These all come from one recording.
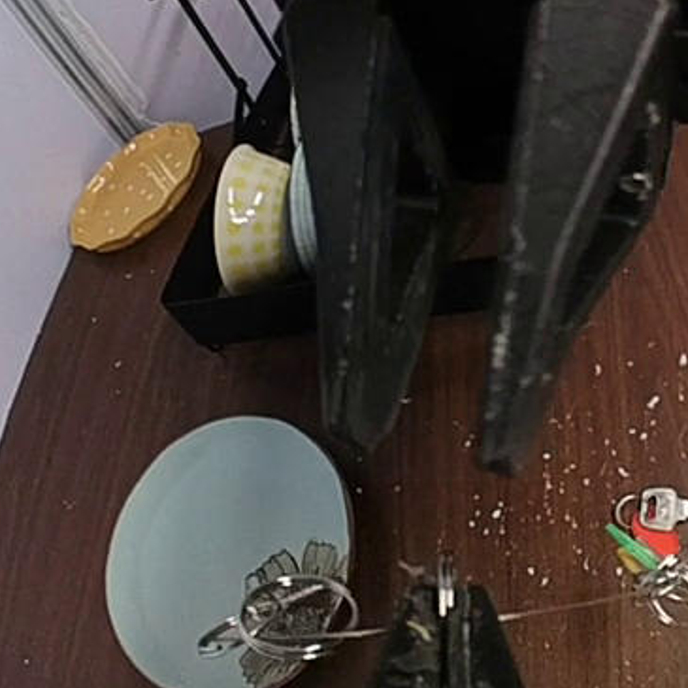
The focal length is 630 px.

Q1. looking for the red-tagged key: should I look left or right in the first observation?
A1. right

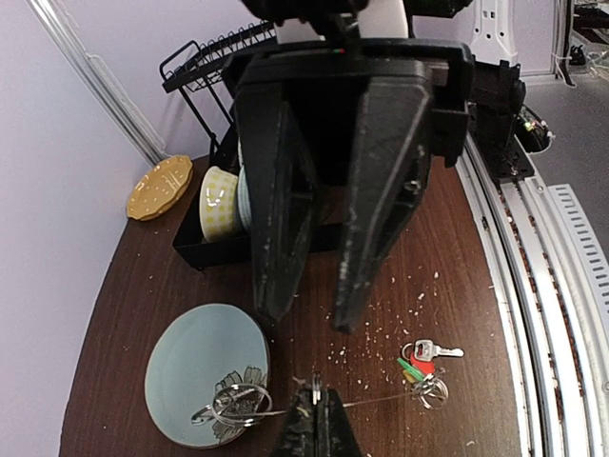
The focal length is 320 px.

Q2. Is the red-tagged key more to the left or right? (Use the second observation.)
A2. right

